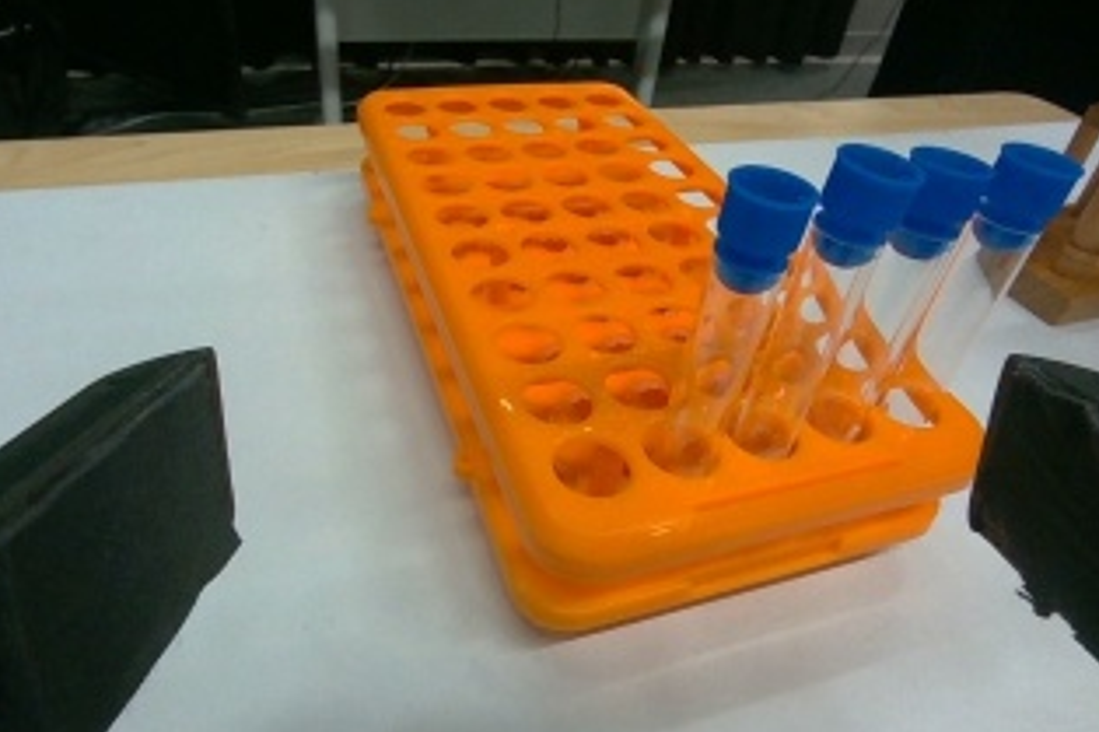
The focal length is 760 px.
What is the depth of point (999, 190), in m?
0.160
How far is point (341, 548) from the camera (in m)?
0.206
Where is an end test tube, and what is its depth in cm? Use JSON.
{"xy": [1037, 176], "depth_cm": 15.4}
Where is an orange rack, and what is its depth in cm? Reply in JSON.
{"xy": [547, 201], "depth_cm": 26.6}
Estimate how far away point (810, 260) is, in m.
0.156
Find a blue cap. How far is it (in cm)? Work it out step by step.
Position in the image: (768, 204)
Opposite edges: (732, 289), (780, 168)
Size in the image = √((780 − 732)² + (289 − 168)²) = 130 px
Physical size ≈ 2.3 cm
Distance from the camera = focal length × physical size ÷ size in the image = 760 × 2.3 ÷ 130 = 13.4 cm
